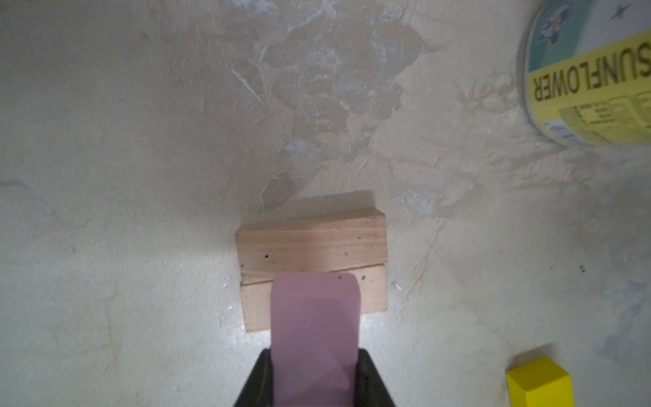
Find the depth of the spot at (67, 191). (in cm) 12.1cm
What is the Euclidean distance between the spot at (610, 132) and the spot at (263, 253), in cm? 17.1cm
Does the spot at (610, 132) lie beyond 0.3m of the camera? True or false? false
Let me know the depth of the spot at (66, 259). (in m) 0.126m
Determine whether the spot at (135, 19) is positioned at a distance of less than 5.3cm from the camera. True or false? false
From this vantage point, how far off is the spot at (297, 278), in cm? 9.1cm
